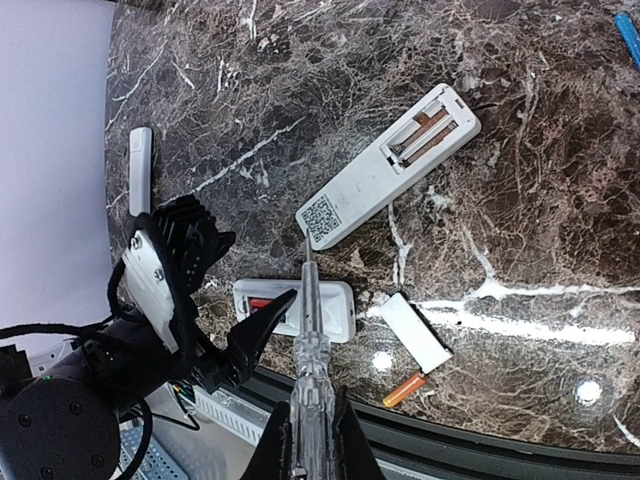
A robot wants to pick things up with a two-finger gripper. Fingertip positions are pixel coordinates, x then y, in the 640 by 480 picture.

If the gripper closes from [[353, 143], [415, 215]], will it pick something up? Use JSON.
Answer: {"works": true}

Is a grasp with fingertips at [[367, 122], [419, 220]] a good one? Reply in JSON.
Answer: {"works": true}

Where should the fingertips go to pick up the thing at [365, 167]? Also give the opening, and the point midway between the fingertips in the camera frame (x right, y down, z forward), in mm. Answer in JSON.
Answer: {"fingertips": [[362, 145], [405, 211]], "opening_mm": 58, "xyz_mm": [50, -44, 231]}

